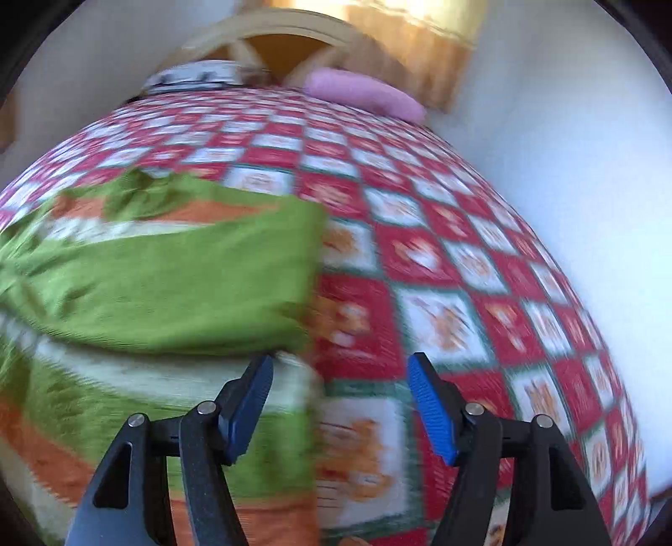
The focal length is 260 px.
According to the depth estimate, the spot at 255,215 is 23.1 cm from the camera.
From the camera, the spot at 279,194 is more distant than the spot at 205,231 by 8.1 cm.
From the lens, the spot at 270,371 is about 10.4 cm away.
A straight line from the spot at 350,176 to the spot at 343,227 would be 14.2 cm long.
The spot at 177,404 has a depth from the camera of 10.8 cm.
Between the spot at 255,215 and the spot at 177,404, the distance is 18.0 cm.
